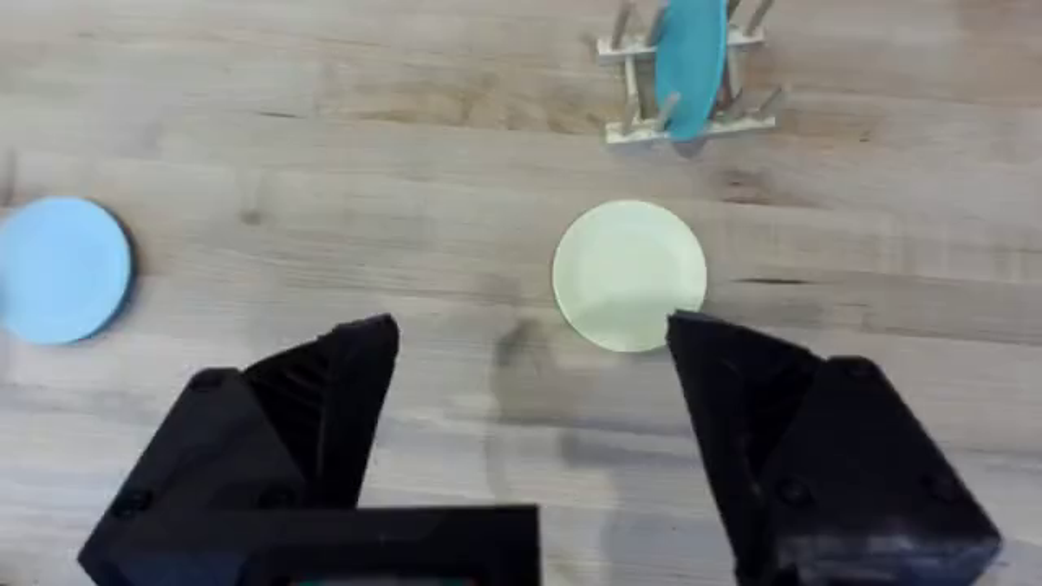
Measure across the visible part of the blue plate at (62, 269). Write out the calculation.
Real size: about 11.5 cm
Edge pixels: (69, 197), (69, 344)
Size in the image = 344 - 197 = 147 px
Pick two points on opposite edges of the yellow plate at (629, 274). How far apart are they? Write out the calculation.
Real size: about 11.4 cm
Edge pixels: (574, 328), (681, 221)
Size in the image = sqrt((681 - 574)^2 + (328 - 221)^2) = 151 px
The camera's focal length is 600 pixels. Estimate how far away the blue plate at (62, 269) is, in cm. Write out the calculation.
Distance = focal length * real size / size in the image = 600 * 11.5 / 147 = 46.9 cm
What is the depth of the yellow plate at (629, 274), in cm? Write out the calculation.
Distance = focal length * real size / size in the image = 600 * 11.4 / 151 = 45.3 cm
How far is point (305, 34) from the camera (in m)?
0.479
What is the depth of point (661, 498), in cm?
44.0
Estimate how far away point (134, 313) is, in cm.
46.3
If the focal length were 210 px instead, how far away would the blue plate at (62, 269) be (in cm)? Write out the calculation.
Distance = focal length * real size / size in the image = 210 * 11.5 / 147 = 16.4 cm
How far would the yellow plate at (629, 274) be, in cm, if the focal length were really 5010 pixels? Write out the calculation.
Distance = focal length * real size / size in the image = 5010 * 11.4 / 151 = 378.2 cm
